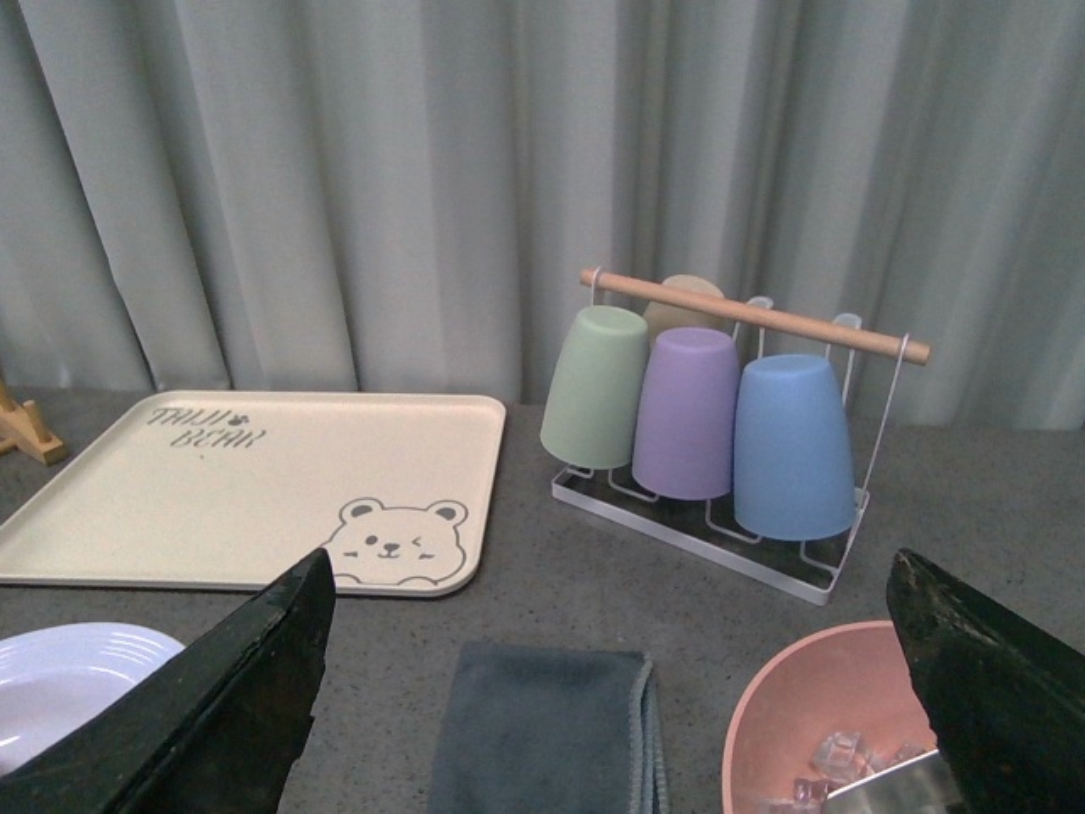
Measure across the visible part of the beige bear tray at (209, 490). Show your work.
True size ~ 38.5 cm
Edges: (43, 488), (489, 496)
Size in pixels = sqrt((489 - 43)**2 + (496 - 488)**2) = 446 px
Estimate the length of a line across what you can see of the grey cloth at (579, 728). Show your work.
True size ~ 12.0 cm
Edges: (443, 728), (658, 728)
Size in pixels = 658 - 443 = 215 px
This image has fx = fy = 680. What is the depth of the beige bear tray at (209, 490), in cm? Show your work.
Depth = focal length * true size / size in pixels = 680 * 38.5 / 446 = 58.7 cm
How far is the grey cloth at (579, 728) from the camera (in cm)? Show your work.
Depth = focal length * true size / size in pixels = 680 * 12.0 / 215 = 38.0 cm
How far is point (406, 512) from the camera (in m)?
0.554
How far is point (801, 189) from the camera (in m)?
0.616
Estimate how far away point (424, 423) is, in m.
0.677
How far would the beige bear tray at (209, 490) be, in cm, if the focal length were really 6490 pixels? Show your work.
Depth = focal length * true size / size in pixels = 6490 * 38.5 / 446 = 560.2 cm
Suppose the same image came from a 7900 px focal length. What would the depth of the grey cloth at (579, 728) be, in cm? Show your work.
Depth = focal length * true size / size in pixels = 7900 * 12.0 / 215 = 440.9 cm
